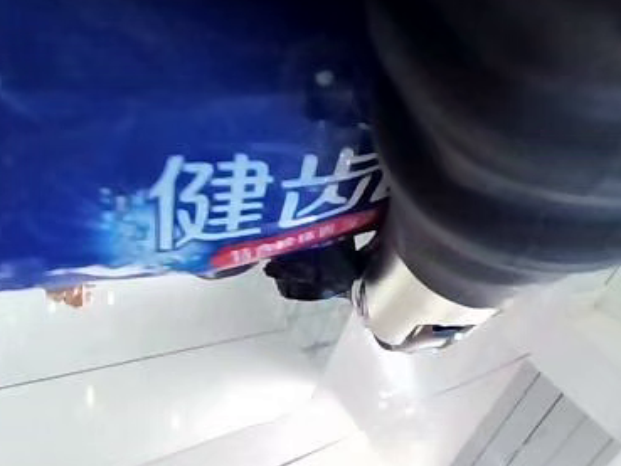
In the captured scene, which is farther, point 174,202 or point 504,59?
point 174,202

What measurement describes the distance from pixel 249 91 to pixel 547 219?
0.147 feet

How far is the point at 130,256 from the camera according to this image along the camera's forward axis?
0.266ft

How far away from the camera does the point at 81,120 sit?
0.068 meters

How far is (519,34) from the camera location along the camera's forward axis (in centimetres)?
5.2

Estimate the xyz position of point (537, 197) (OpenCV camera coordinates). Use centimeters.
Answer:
(3.0, -0.5, 6.4)

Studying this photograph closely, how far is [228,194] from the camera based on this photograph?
0.081 metres

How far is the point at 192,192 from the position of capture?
7.8 centimetres

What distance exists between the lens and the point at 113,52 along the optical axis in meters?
0.066

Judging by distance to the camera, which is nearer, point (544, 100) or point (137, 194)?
point (544, 100)

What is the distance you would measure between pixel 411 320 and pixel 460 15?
85mm

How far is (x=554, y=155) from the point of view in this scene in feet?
0.193

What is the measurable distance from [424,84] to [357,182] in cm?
2.9

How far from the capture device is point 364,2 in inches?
2.73

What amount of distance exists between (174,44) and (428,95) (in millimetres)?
32

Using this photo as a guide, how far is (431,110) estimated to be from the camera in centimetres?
6.2

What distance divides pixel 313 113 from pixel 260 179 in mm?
13

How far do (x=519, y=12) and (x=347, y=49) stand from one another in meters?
0.028

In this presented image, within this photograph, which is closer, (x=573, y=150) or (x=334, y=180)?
(x=573, y=150)

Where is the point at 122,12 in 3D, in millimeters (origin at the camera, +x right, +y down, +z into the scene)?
(-22, -26, 64)

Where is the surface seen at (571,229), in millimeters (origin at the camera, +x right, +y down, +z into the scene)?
(36, 0, 66)
